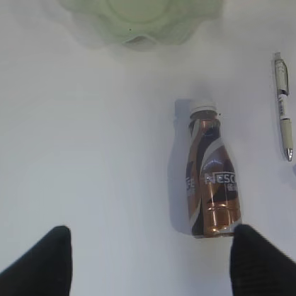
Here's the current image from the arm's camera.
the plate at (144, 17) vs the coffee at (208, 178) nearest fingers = coffee
